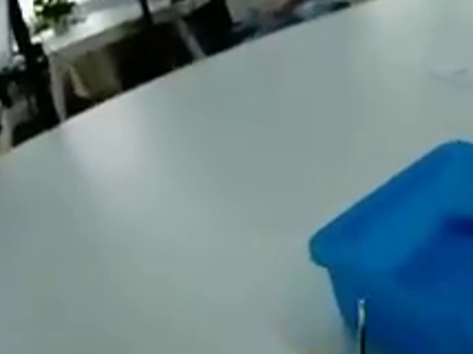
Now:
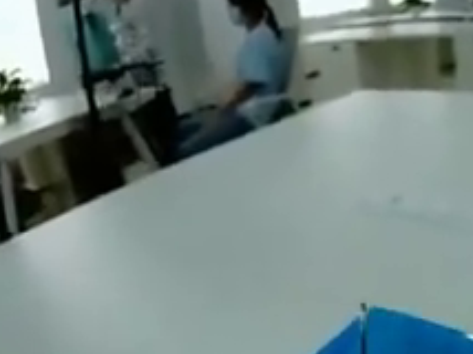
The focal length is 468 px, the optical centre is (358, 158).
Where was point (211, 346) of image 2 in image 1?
[265, 198]
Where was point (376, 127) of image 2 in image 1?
[438, 14]
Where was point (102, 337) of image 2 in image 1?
[150, 197]
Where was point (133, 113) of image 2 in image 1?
[187, 17]
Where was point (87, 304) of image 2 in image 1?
[136, 169]
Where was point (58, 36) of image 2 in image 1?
out of view
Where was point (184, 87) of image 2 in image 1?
out of view
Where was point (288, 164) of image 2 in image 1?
[348, 44]
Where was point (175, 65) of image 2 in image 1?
out of view
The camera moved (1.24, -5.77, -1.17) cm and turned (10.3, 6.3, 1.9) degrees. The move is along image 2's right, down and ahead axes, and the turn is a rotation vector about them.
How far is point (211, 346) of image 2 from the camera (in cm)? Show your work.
Same point in image 1: (265, 198)
Lens distortion: too large to triangulate
Depth by eye ≈ 35.1 cm
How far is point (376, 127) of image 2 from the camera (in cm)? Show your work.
Same point in image 1: (438, 14)
Lens distortion: too large to triangulate
Depth by eye ≈ 89.4 cm
